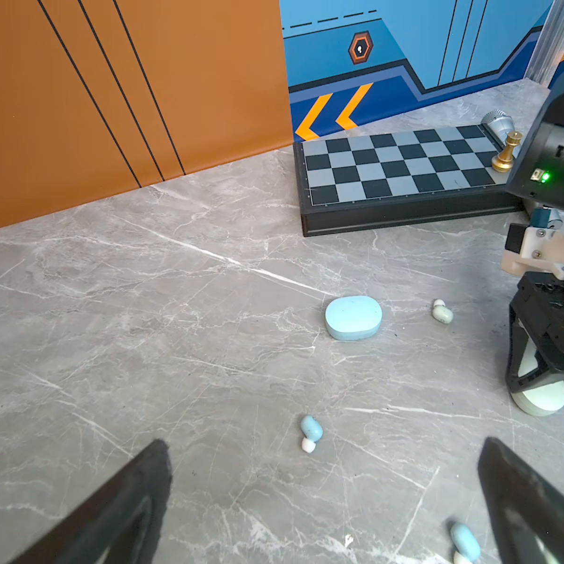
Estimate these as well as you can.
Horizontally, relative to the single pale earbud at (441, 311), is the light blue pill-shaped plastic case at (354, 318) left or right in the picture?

left

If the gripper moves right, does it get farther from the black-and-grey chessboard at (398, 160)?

No

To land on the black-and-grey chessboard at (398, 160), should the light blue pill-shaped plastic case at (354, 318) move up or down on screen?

up

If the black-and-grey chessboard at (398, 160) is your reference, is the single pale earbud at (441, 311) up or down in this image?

down

